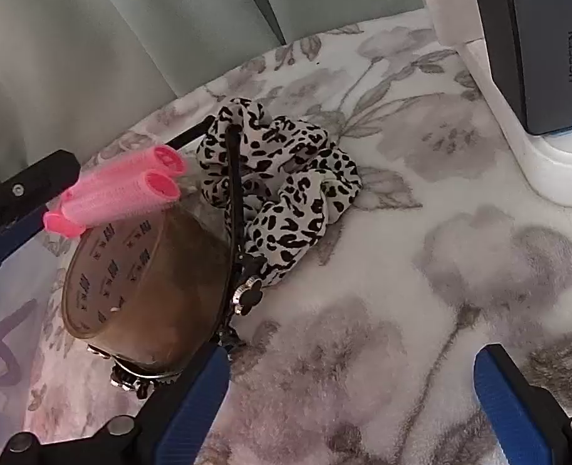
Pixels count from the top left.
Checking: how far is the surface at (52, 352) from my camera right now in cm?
around 25.6 cm

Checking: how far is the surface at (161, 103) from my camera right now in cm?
around 35.0 cm

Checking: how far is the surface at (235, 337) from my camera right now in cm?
around 16.1 cm

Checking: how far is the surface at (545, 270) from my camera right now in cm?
around 11.6 cm

